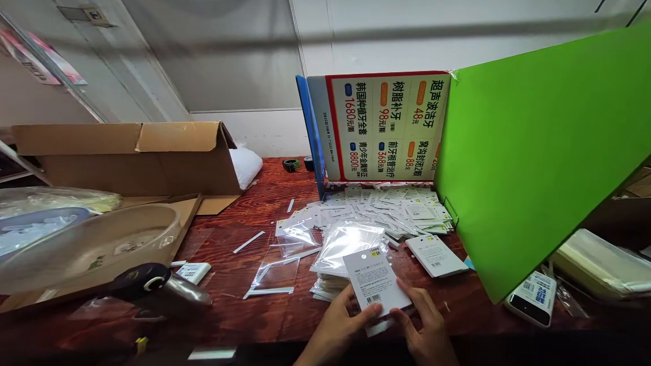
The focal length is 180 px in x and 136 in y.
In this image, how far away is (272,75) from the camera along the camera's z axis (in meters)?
1.676

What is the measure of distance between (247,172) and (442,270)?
3.361 feet

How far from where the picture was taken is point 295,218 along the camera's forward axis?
2.489 ft

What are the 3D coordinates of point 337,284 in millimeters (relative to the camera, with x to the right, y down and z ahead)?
(35, 314, 448)

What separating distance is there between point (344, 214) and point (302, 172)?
604 millimetres

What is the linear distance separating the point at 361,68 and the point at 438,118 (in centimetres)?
133.5

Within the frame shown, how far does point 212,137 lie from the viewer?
84.6 cm

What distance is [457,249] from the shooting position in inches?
20.03

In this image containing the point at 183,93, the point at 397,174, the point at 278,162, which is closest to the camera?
the point at 397,174

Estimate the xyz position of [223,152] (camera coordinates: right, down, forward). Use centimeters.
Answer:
(-44.3, -18.8, 89.7)

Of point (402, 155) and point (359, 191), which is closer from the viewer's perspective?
point (402, 155)

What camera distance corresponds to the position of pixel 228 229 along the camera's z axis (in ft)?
2.586

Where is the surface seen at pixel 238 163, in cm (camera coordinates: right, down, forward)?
(-46.9, -15.1, 110.8)

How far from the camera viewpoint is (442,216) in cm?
60.2

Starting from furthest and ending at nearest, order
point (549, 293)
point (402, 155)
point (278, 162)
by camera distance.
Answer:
point (278, 162) → point (402, 155) → point (549, 293)

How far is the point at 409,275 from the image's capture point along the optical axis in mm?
471

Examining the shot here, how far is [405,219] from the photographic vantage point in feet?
1.989

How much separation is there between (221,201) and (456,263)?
1.017 m

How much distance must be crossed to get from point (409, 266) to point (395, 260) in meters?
0.039

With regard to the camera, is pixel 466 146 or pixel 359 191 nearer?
pixel 466 146

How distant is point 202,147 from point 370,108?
740 mm

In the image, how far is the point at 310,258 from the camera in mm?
583
